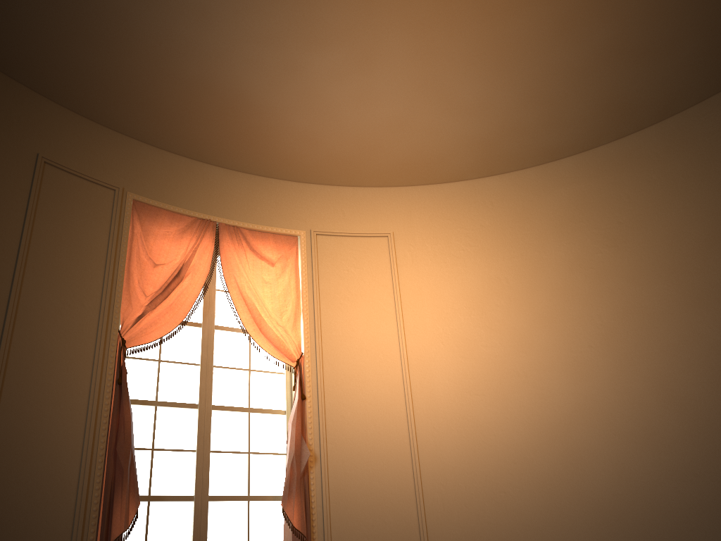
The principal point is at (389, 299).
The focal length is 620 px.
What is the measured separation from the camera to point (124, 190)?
177 inches

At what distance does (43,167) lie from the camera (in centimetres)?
409

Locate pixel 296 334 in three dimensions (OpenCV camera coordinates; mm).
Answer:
(-704, 265, 4746)

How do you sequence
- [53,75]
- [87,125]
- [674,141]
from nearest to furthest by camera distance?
[53,75], [87,125], [674,141]

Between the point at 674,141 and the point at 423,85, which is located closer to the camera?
the point at 423,85

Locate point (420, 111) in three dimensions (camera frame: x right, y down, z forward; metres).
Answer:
(0.24, -1.43, 4.75)

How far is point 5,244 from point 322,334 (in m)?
2.16

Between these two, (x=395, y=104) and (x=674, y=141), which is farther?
(x=674, y=141)

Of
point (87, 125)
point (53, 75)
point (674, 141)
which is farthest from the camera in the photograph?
point (674, 141)

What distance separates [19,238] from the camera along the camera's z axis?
3.79 metres

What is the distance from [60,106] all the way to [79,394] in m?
2.07

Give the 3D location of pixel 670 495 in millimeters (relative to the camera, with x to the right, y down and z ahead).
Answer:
(1864, 1299, 4136)

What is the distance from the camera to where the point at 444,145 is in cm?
513

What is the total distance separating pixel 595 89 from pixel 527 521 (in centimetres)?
320

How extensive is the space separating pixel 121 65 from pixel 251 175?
4.48 ft

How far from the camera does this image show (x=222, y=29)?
3.94 m

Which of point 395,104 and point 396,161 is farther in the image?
point 396,161

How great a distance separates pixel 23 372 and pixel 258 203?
87.6 inches

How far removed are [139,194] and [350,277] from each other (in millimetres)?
1704

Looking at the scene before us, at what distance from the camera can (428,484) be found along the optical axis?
4419 millimetres

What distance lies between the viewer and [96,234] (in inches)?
166

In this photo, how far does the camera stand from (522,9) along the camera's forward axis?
401 cm

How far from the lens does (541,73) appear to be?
14.8 ft
